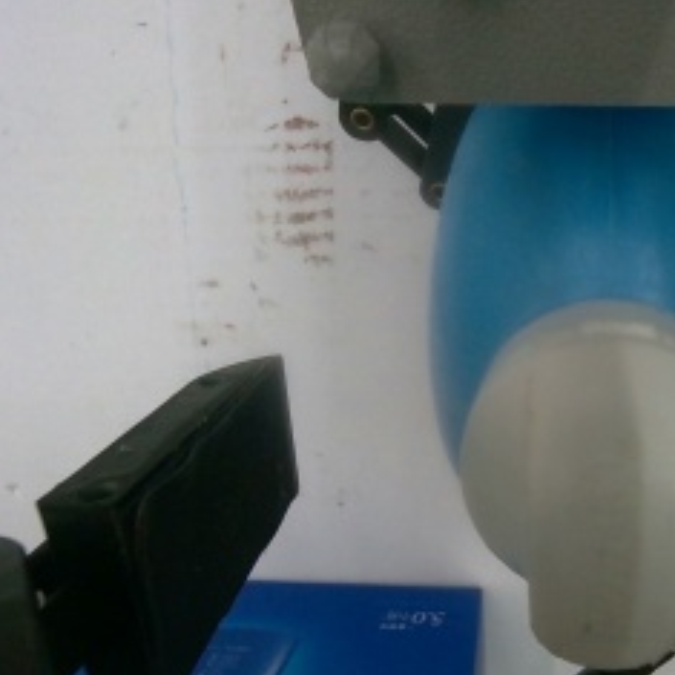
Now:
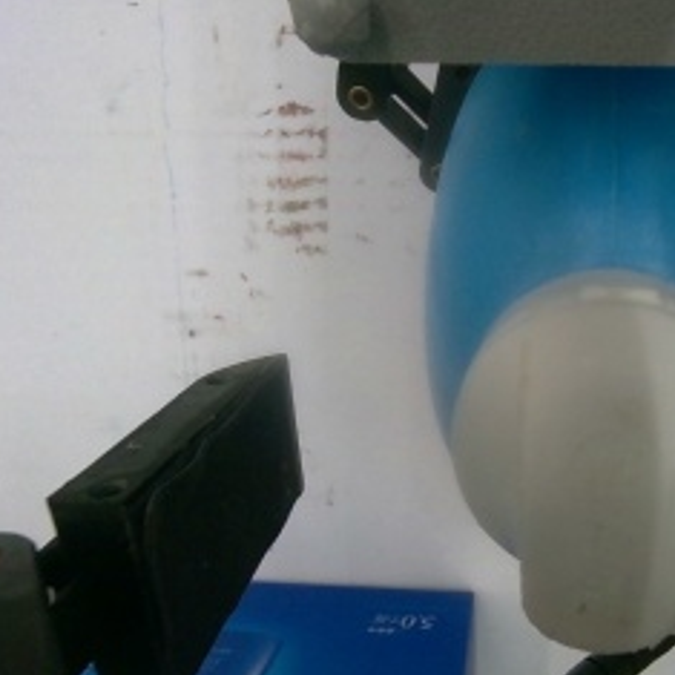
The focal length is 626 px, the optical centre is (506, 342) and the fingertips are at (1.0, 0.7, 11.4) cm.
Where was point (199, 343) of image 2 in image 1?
[211, 351]
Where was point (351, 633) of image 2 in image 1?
[365, 630]
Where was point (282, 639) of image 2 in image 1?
[298, 637]
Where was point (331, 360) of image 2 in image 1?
[339, 366]
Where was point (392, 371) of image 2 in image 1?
[398, 376]
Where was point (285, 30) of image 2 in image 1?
[290, 47]
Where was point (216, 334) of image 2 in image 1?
[228, 342]
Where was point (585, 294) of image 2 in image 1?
[586, 329]
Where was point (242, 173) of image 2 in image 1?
[250, 186]
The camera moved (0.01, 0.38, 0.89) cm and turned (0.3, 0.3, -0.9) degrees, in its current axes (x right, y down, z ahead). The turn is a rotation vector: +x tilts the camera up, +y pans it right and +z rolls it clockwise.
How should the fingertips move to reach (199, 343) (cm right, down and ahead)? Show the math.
Same point in image 1: (211, 351)
Lens distortion: small
Corrected for the turn = (211, 351) rotated by (-0.3, -0.3, 0.9) degrees = (207, 350)
Parallax in x = 207 - 199 = 8 px, too small to triangulate
Depth: about 32.2 cm
Right of the camera = (x - centre x) * depth / focal length = (199 - 506) * 32.2 / 626 = -15.8 cm
Down from the camera = (y - centre y) * depth / focal length = (343 - 342) * 32.2 / 626 = 0.1 cm
Offset = (right, down, depth) - fingertips = (-15.8, 0.1, 32.2) - (1.0, 0.7, 11.4) = (-16.8, -0.6, 20.8) cm
Between the fingers? no
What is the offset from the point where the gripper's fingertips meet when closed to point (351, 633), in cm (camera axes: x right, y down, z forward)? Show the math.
Same point in image 1: (365, 630)
Lens distortion: small
Corrected for the turn = (365, 630) rotated by (-0.3, -0.3, 0.9) degrees = (357, 632)
Parallax in x = 357 - 351 = 6 px, too small to triangulate
Depth: about 31.5 cm
Right of the camera: about -7.8 cm
Down from the camera: about 14.8 cm
Offset = (right, down, depth) - fingertips = (-7.8, 14.8, 31.5) - (1.0, 0.7, 11.4) = (-8.8, 14.1, 20.1) cm
Between the fingers? no
